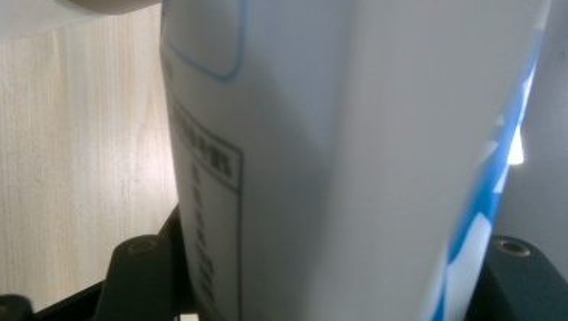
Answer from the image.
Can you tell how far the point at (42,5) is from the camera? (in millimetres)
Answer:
I'd say 75 mm.
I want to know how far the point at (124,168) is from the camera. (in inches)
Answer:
It's roughly 7.8 in from the lens.
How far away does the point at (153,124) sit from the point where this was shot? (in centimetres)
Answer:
Maybe 23.4 cm.
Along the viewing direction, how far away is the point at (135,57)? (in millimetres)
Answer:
224 mm, roughly.
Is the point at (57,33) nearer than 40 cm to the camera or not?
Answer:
Yes.
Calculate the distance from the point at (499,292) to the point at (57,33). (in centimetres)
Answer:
About 20.2 cm.
